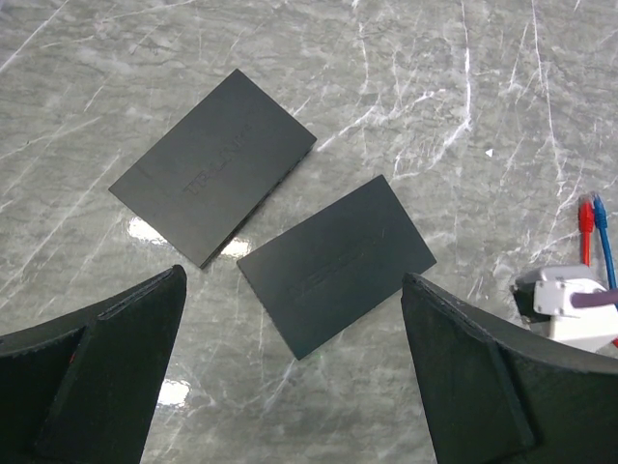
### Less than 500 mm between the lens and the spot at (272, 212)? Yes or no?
Yes

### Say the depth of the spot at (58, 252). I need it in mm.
Roughly 316 mm.

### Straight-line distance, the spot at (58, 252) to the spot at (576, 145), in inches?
I'd say 22.0 in.

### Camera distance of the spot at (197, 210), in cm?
Its depth is about 32.1 cm.

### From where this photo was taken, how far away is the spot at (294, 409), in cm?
33.3 cm.

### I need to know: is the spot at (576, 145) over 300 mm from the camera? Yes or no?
Yes

